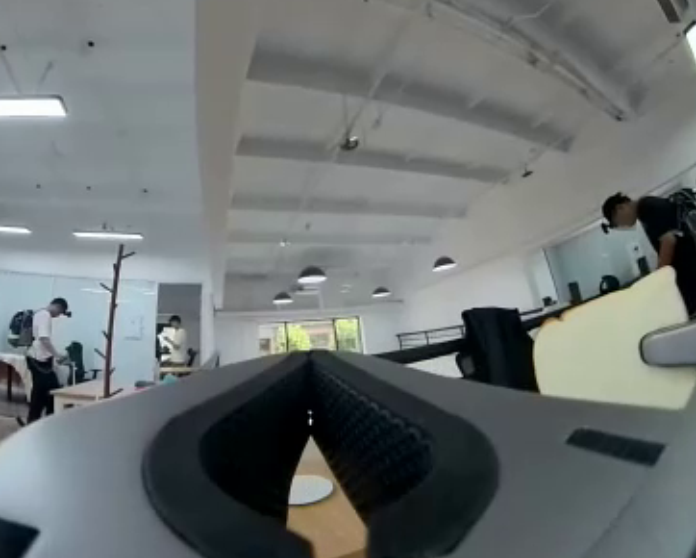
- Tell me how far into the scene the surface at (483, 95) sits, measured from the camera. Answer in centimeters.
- about 325.7cm
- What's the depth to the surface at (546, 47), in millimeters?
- about 2289mm
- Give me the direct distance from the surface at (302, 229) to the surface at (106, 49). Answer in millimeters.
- about 5132mm
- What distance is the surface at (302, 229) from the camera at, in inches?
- about 256.3in
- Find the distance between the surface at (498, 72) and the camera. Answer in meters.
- about 2.858m
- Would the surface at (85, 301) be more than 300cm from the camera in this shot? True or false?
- true
